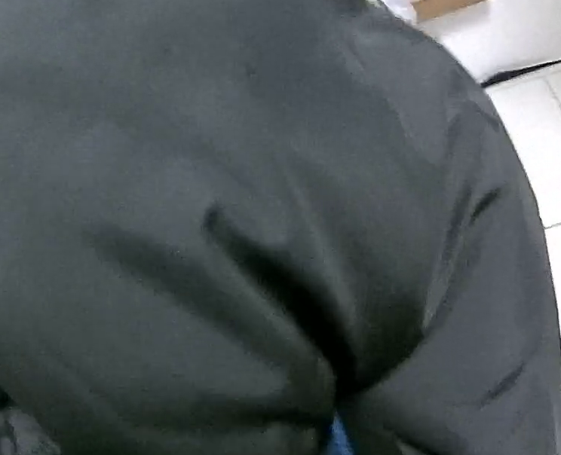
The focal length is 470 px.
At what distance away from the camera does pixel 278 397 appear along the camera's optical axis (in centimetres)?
8.4

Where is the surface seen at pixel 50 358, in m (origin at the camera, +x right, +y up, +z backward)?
(-0.044, -0.025, -0.079)

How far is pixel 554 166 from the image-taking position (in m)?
1.591

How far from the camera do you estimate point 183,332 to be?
83mm

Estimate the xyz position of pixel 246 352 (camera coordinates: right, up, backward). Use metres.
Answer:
(-0.006, -0.023, -0.084)

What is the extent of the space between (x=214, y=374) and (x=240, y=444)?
0.056ft

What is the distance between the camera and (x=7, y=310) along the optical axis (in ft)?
0.256

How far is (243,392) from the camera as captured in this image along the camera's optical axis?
8.3 cm

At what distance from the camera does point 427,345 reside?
0.107 meters

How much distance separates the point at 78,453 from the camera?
80 mm

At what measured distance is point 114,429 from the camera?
80 mm

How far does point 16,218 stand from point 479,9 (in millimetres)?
1972

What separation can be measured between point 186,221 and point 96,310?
0.078 feet

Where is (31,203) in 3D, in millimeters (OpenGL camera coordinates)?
(-48, 5, -81)

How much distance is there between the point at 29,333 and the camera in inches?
3.08
